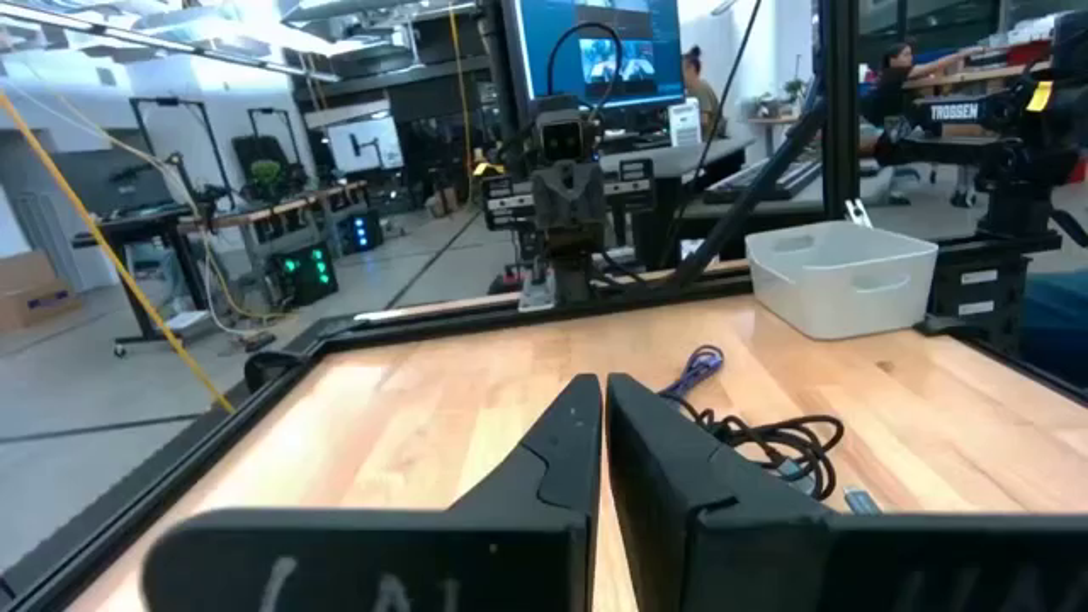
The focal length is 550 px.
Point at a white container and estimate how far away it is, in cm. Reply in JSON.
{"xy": [840, 272], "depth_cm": 54.0}
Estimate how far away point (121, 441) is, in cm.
270.2
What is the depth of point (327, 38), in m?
5.213
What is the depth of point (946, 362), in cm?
48.7
